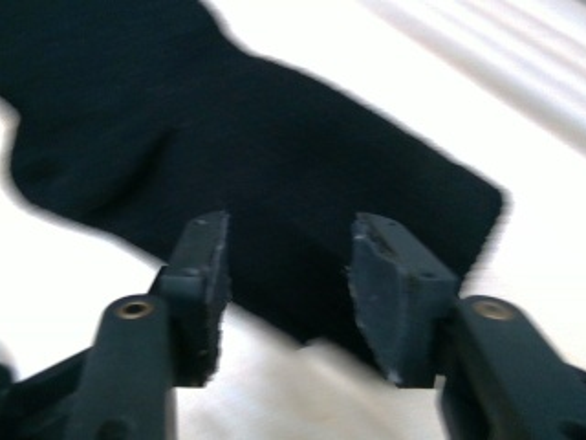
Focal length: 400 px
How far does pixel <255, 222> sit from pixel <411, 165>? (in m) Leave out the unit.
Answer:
0.054
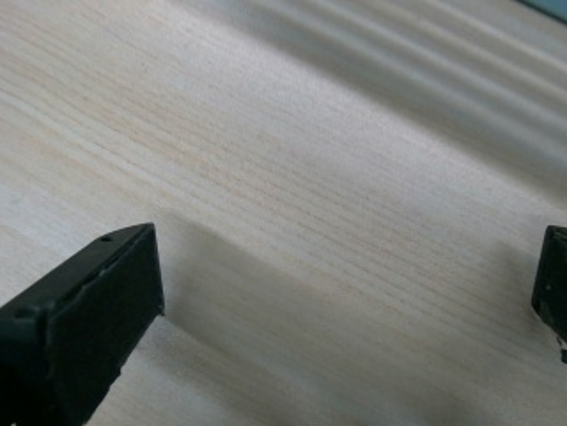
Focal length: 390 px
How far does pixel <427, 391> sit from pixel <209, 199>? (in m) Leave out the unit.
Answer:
0.076
